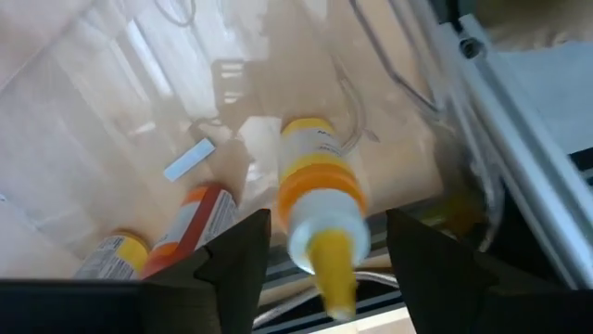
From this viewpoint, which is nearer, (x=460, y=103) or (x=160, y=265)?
(x=160, y=265)

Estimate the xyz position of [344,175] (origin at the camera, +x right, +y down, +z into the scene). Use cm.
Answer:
(1.7, 0.2, 11.2)

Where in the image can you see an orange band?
(320, 179)

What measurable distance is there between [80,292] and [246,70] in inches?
5.88

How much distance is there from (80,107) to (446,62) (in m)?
0.21

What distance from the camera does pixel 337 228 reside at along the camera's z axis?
3.67 inches

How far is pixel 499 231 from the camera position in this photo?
159 mm

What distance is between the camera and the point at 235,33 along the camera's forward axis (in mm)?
159

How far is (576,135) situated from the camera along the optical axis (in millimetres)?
193

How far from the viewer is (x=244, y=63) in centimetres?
16.5

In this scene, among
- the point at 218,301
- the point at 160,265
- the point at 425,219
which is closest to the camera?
the point at 218,301

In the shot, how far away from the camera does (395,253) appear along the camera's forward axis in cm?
9.6

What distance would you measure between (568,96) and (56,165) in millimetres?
321

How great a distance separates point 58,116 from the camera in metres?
0.17

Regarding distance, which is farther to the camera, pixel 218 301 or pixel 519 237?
pixel 519 237

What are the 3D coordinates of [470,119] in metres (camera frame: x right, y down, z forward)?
(0.092, -0.027, 0.160)

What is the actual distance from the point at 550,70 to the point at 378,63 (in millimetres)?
105

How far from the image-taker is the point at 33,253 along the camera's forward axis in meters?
0.21
